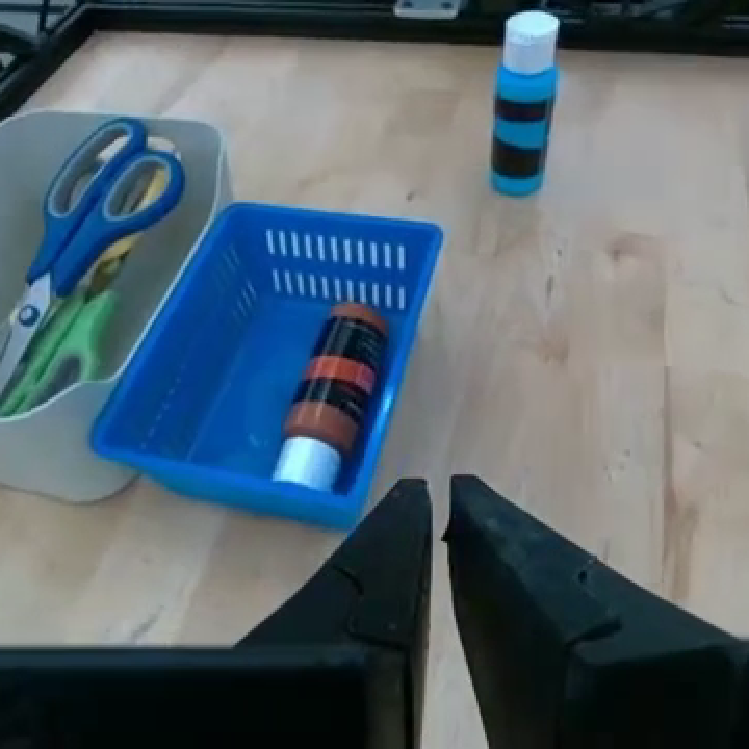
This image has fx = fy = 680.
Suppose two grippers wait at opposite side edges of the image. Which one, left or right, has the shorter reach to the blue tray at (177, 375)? left
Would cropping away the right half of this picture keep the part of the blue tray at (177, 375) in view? yes
